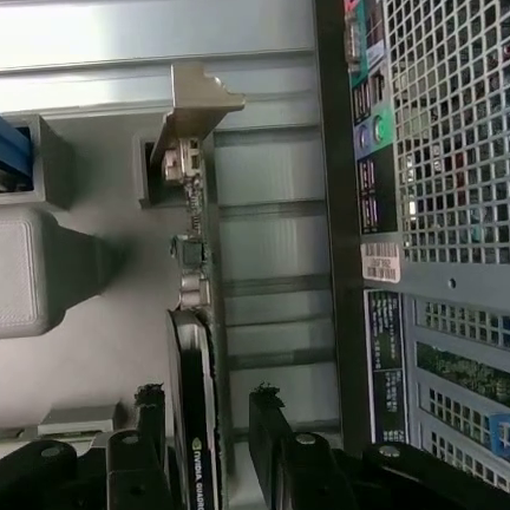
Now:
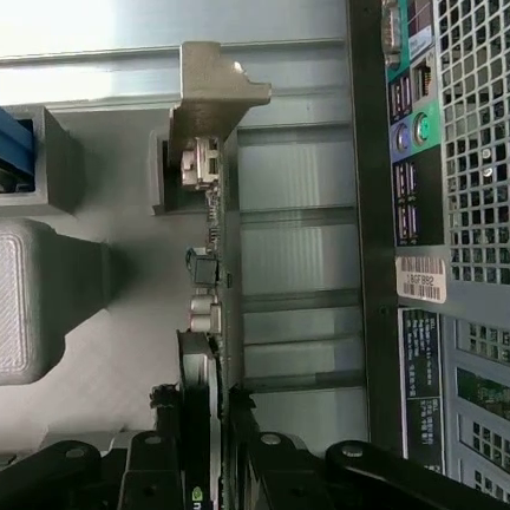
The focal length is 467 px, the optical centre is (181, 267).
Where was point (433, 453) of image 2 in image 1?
[397, 420]
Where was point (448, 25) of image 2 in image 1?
[396, 40]
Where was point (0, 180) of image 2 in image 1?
[2, 181]
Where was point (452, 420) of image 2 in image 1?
[413, 389]
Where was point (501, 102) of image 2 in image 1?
[435, 106]
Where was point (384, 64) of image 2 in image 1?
[347, 71]
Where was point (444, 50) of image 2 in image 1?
[393, 61]
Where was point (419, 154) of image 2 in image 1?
[378, 151]
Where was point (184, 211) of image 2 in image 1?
[167, 205]
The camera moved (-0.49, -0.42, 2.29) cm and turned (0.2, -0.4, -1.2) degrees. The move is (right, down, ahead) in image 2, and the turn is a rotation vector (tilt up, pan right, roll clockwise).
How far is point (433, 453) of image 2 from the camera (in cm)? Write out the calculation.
In image 1: (397, 420)
Lens distortion: small
Corrected for the turn = (397, 420) rotated by (-0.2, 0.4, 1.2) degrees = (398, 427)
Parallax in x = 398 − 433 = -35 px
Pixels from centre = 398 − 181 = 217 px
Depth = (focal length × move right − pixels from centre × move ahead) / parallax = (467 × (-0.49) − 217 × 2.29) / (-35) = (-228.83 − 496.93) / (-35) = -725.76 / (-35) = 20.7 cm
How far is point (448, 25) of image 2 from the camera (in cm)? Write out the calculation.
In image 1: (396, 40)
Lens distortion: small
Corrected for the turn = (396, 40) rotated by (-0.2, 0.4, 1.2) degrees = (404, 46)
Parallax in x = 404 − 448 = -44 px
Pixels from centre = 404 − 181 = 223 px
Depth = (focal length × move right − pixels from centre × move ahead) / parallax = (467 × (-0.49) − 223 × 2.29) / (-44) = (-228.83 − 510.67) / (-44) = -739.5 / (-44) = 16.8 cm
